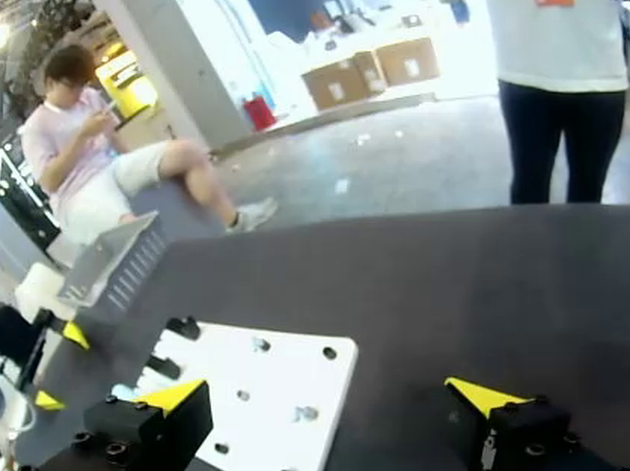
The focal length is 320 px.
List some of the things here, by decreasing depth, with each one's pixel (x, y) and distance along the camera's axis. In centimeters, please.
cardboard box: [329, 86], 272.0 cm
cardboard box: [366, 63], 249.1 cm
cardboard box: [413, 60], 245.6 cm
gray plastic basket: [151, 229], 56.0 cm
metal bolt: [116, 452], 5.3 cm

